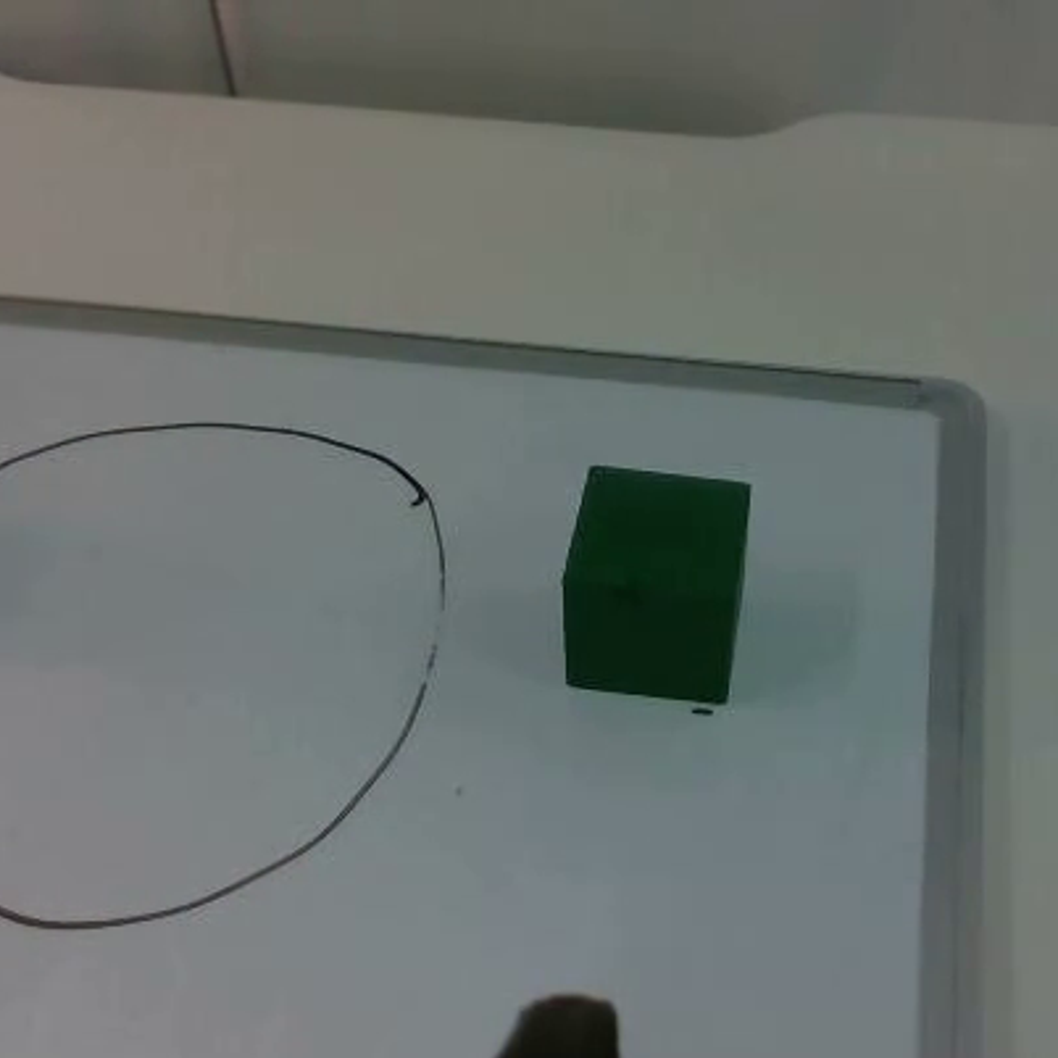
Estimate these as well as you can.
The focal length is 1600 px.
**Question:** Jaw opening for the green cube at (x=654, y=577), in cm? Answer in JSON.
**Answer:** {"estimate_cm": 5.0}

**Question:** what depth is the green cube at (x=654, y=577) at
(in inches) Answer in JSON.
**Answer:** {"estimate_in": 17.6}

